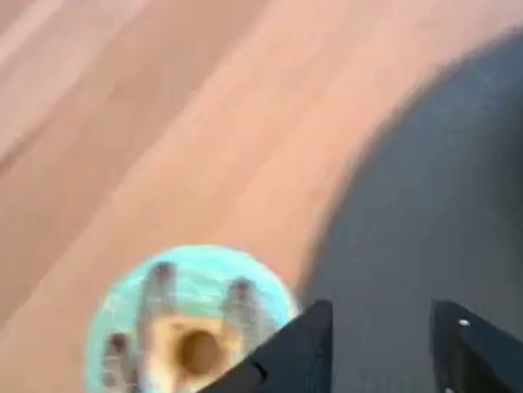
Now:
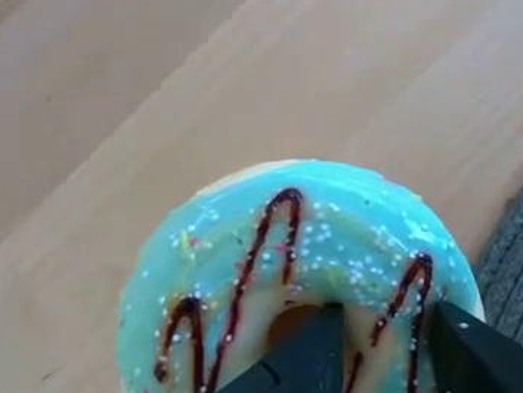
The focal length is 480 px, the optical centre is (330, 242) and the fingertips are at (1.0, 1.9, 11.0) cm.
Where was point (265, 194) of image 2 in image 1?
[147, 269]
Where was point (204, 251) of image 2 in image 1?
[119, 306]
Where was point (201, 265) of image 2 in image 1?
[119, 314]
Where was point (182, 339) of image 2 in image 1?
[118, 358]
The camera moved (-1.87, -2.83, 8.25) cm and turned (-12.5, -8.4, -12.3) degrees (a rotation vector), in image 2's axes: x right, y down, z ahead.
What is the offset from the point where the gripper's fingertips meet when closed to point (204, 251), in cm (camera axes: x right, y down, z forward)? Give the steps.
Match in image 1: (119, 306)
Lens distortion: small
Corrected for the turn = (119, 306) rotated by (12.5, 8.4, 12.3) degrees = (200, 164)
Parallax in y = 164 - 251 = -87 px
Pixels from centre = 164 - 242 = -78 px
Depth = (focal length * move down - pixels from centre * move ahead) / parallax = (480 * (-2.83) - (-78) * 8.25) / (-87) = (-1358.4 - (-643.5)) / (-87) = -714.9 / (-87) = 8.2 cm
Right of the camera = (x - centre x) * depth / focal length = (204 - 330) * 8.2 / 480 = -2.2 cm
Down from the camera = (y - centre y) * depth / focal length = (251 - 242) * 8.2 / 480 = 0.2 cm
Offset = (right, down, depth) - fingertips = (-2.2, 0.2, 8.2) - (1.0, 1.9, 11.0) = (-3.2, -1.7, -2.8) cm
Between the fingers? no
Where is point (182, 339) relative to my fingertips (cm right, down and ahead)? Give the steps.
Match in image 1: (118, 358)
Lens distortion: small
Corrected for the turn = (118, 358) rotated by (12.5, 8.4, 12.3) degrees = (193, 212)
Parallax in y = 212 - 339 = -127 px
Pixels from centre = 212 - 242 = -30 px
Depth = (focal length * move down - pixels from centre * move ahead) / parallax = (480 * (-2.83) - (-30) * 8.25) / (-127) = (-1358.4 - (-247.5)) / (-127) = -1110.9 / (-127) = 8.7 cm
Right of the camera = (x - centre x) * depth / focal length = (182 - 330) * 8.7 / 480 = -2.7 cm
Down from the camera = (y - centre y) * depth / focal length = (339 - 242) * 8.7 / 480 = 1.8 cm
Offset = (right, down, depth) - fingertips = (-2.7, 1.8, 8.7) - (1.0, 1.9, 11.0) = (-3.7, -0.1, -2.3) cm
Between the fingers? maybe
